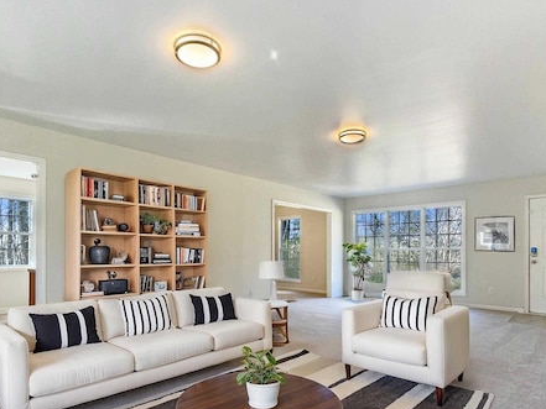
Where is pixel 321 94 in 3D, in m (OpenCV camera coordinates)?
(0.39, -0.89, 3.09)

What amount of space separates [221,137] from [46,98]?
5.83ft

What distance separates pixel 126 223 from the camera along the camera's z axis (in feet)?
14.4

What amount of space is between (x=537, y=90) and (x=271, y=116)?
2185 mm

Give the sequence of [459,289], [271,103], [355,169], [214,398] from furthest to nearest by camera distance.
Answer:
[459,289], [355,169], [271,103], [214,398]

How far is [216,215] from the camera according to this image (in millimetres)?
5784

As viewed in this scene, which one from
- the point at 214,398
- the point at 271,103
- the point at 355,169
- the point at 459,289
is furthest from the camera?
the point at 459,289

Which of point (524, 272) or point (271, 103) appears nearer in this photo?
point (271, 103)

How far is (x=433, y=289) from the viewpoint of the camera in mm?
3446

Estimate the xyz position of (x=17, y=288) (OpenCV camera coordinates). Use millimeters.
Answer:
(-4505, 1487, 6002)

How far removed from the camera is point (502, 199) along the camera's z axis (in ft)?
22.2

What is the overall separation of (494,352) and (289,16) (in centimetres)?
392

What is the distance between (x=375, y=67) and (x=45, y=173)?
11.5 feet

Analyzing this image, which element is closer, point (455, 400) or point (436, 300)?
point (455, 400)

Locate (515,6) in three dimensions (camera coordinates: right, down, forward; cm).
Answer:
(126, -102, 206)

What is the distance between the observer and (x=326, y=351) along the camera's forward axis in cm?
380

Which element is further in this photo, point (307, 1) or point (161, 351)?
point (161, 351)

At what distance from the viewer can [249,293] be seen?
20.2 ft

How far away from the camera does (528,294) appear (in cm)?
632

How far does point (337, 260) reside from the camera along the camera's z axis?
8613 millimetres

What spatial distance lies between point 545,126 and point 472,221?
341cm

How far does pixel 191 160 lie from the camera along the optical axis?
17.2 feet

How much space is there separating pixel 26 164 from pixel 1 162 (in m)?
0.36
